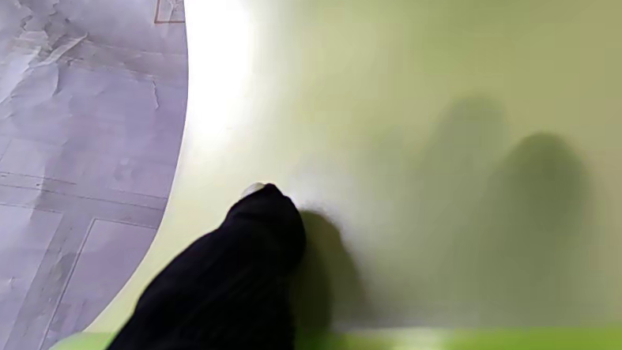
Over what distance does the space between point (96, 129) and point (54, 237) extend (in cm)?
18.4

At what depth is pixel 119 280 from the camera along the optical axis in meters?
0.582

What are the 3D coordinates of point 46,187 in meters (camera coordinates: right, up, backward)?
(-0.385, -0.018, -0.632)

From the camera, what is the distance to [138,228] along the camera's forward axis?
2.032 ft

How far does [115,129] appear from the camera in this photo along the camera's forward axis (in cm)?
69.4

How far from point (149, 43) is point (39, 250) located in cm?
41.0

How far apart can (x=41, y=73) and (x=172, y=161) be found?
0.290m

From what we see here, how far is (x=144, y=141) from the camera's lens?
691 millimetres

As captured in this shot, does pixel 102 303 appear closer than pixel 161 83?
Yes

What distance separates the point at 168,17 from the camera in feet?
2.668

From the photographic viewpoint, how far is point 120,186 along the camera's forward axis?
2.126 ft

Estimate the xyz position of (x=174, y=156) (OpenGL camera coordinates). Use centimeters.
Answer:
(-21.5, 2.9, -68.5)

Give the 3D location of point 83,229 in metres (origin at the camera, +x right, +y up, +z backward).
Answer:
(-0.318, -0.076, -0.609)

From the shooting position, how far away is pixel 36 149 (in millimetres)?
662

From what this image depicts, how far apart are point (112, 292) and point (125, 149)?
222mm

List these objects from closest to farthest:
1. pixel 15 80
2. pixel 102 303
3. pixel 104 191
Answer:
pixel 102 303
pixel 104 191
pixel 15 80

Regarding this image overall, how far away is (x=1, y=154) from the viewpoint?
0.652 meters

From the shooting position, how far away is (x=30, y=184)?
63.2 centimetres

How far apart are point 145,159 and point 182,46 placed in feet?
0.800

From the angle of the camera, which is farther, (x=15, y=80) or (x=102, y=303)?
(x=15, y=80)

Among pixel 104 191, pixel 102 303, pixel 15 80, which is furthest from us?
pixel 15 80

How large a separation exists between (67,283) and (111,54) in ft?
1.357
